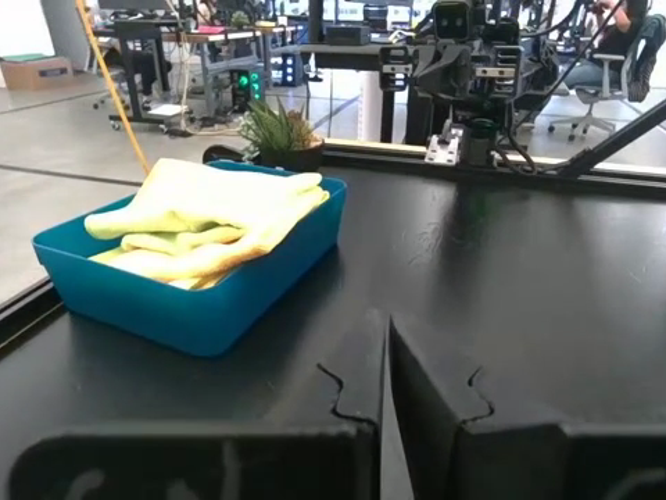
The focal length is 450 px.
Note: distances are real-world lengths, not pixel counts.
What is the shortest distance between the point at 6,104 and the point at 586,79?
20.440 ft

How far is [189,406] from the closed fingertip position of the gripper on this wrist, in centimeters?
24.3

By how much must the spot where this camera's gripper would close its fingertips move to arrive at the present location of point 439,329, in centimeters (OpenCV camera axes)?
(7.8, 4.8, 27.2)

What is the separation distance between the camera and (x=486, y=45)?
0.591 metres

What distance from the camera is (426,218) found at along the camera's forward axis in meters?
0.583

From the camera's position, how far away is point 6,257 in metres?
2.224

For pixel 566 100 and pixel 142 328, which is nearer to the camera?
pixel 142 328

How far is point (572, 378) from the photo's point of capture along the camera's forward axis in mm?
328

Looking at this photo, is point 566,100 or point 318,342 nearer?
point 318,342

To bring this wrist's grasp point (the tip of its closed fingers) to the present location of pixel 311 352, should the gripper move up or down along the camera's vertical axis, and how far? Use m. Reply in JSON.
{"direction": "down", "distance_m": 0.061}

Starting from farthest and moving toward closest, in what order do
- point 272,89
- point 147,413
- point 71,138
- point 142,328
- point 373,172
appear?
point 272,89 → point 71,138 → point 373,172 → point 142,328 → point 147,413

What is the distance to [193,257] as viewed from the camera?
1.124 ft

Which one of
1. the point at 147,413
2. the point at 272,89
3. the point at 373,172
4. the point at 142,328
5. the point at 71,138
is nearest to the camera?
the point at 147,413

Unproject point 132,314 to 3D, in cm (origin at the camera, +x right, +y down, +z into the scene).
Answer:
(-15.9, 5.1, 35.8)

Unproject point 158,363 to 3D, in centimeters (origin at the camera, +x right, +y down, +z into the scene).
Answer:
(-13.3, 8.7, 34.5)

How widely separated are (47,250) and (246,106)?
4.964 metres

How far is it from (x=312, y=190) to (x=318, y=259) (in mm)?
74

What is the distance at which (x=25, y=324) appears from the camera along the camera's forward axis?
0.379 meters

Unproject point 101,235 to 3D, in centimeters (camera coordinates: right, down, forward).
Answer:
(-20.2, -1.3, 39.7)

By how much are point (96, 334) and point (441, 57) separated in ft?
1.549

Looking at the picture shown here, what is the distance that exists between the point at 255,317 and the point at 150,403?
10.7cm

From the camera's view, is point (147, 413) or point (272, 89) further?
point (272, 89)

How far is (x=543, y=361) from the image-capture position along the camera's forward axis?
345 mm

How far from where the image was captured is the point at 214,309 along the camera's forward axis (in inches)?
12.85

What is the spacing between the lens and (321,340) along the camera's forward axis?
36.8 cm

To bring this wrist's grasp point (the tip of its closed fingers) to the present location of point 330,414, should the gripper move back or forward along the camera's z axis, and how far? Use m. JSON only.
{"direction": "back", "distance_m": 0.050}

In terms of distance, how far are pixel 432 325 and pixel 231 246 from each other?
0.599 ft
